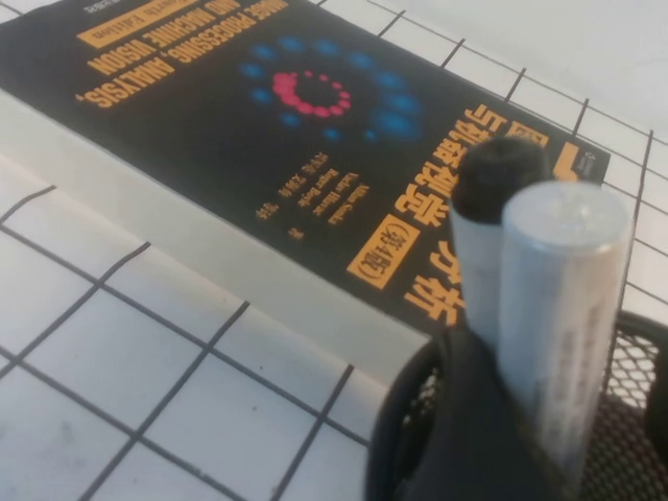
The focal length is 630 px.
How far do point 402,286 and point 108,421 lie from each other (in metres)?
0.110

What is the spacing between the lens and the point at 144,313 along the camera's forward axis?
0.235 metres

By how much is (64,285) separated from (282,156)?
0.326 feet

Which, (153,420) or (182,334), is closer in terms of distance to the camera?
(153,420)

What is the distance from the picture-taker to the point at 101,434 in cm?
20.1

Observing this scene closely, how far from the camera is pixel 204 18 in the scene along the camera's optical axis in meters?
0.325

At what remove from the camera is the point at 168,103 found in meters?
0.269

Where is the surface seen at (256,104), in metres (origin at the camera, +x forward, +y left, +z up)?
(0.285, 0.031, 0.069)

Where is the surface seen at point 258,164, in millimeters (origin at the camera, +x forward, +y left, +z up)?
(258, 28, 38)

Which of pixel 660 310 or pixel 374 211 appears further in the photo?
pixel 660 310

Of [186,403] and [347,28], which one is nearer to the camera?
[186,403]

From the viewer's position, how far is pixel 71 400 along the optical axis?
206 millimetres

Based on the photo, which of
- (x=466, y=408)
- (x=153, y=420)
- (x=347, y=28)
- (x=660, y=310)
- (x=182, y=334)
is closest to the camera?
(x=466, y=408)

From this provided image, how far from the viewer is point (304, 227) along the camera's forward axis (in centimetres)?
23.9

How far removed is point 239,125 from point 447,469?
0.735ft

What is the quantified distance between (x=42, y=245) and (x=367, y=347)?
0.131m

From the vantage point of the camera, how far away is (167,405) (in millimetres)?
213

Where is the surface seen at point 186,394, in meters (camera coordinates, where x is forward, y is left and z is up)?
(0.218, 0.048, -0.047)

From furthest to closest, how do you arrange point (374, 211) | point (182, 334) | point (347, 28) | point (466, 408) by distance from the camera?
point (347, 28)
point (374, 211)
point (182, 334)
point (466, 408)

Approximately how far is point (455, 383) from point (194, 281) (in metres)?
0.175

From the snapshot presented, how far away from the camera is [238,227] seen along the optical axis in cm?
23.0

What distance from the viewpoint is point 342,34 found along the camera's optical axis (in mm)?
350

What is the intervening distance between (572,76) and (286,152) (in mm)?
274
